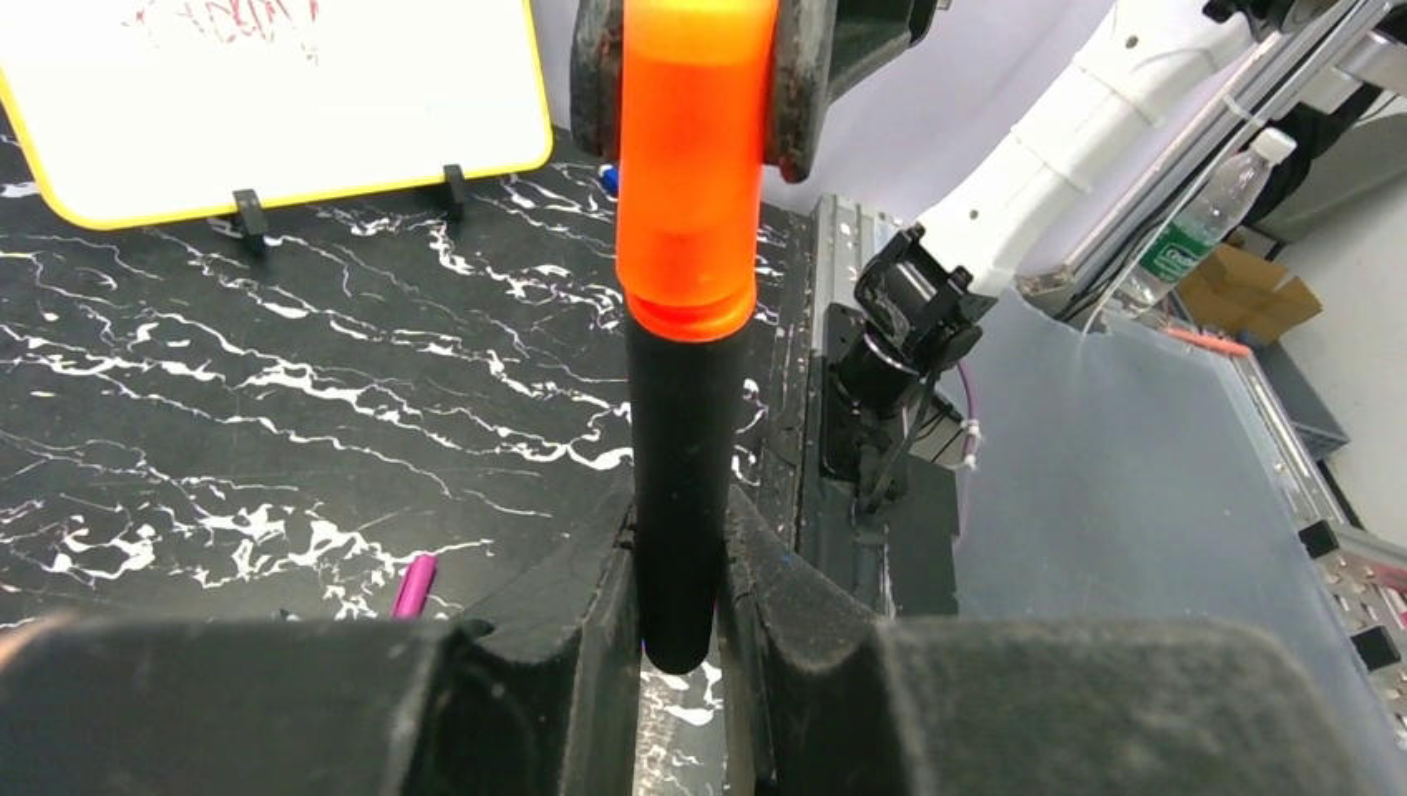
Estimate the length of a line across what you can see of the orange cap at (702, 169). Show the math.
Physical size ≈ 1.5 cm
Edge pixels: (621, 167), (760, 171)
Size in the image = sqrt((760 - 621)^2 + (171 - 167)^2) = 139 px
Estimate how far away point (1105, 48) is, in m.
0.402
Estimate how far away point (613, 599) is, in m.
0.085
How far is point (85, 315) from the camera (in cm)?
42.2
